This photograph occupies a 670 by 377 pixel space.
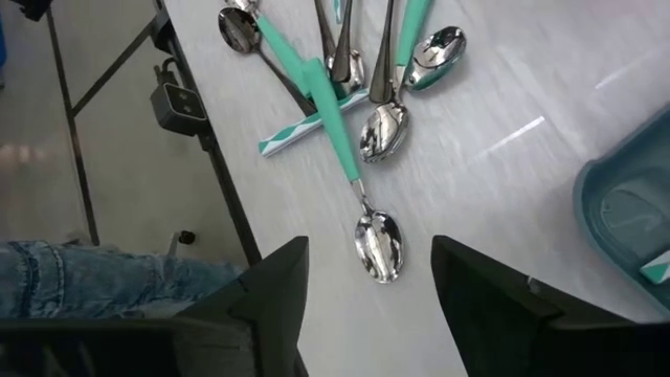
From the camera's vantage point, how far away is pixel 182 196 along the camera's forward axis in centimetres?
160.0

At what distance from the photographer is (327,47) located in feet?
1.04

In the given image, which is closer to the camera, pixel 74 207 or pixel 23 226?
pixel 74 207

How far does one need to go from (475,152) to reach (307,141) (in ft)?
0.49

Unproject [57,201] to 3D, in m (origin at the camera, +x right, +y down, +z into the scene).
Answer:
(-1.790, 0.071, 2.154)

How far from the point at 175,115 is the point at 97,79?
223.5cm

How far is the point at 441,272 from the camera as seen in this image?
3.84 inches

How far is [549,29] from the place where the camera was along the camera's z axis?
0.784 feet

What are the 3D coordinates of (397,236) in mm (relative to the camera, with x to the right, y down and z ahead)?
(48, 36, 266)

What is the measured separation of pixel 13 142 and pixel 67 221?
1.05m

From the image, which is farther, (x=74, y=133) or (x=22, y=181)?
(x=22, y=181)

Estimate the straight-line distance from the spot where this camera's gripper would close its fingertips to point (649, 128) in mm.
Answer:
172

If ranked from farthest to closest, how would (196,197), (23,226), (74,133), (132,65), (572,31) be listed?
(23,226), (74,133), (132,65), (196,197), (572,31)

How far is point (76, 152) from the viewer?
6.873 feet

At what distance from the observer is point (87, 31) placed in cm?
217.9

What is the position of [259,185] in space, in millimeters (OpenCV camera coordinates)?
(-77, -5, 342)

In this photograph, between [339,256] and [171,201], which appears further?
[171,201]

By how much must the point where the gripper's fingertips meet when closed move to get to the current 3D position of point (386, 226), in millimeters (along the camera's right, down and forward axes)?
(30, 10, 158)

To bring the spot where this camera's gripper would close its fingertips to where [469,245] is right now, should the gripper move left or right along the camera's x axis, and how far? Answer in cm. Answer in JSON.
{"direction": "right", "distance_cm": 8.8}

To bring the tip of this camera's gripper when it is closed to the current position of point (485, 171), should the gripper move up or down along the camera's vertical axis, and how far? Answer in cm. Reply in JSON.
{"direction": "up", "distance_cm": 3.3}

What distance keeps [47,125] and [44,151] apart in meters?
0.18

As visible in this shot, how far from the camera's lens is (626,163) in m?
0.20

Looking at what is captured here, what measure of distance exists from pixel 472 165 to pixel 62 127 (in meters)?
2.77

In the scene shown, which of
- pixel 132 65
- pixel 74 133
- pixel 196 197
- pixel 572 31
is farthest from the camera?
pixel 74 133

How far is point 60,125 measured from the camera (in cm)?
222.5

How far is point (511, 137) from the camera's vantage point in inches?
9.57

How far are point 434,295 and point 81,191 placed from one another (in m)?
2.40
